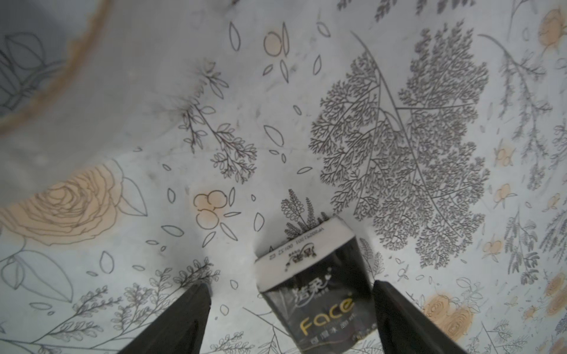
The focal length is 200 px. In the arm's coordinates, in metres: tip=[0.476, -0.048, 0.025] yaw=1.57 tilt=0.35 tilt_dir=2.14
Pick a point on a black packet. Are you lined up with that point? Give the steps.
Black packet: pixel (319, 291)
Going straight down, the gripper lands at: (286, 290)
Offset right in the picture ≈ 0.010 m
Offset up in the picture ≈ 0.008 m
Picture right, in the arm's axes = (cos(yaw), sin(yaw)) = (cos(1.57), sin(1.57)) = (0.001, 1.000)
Picture up, in the arm's axes = (-sin(yaw), cos(yaw)) = (-1.000, 0.001)
Move = offset right * picture right + offset up * picture up = 0.010 * (0.001, 1.000) + 0.008 * (-1.000, 0.001) = (-0.008, 0.010) m
New position = tip + move = (0.476, -0.048) + (-0.008, 0.010) = (0.468, -0.038) m
Length of the move = sqrt((-0.008)^2 + 0.010^2) = 0.013 m
Lined up (within 0.02 m)? 0.013 < 0.02, so yes
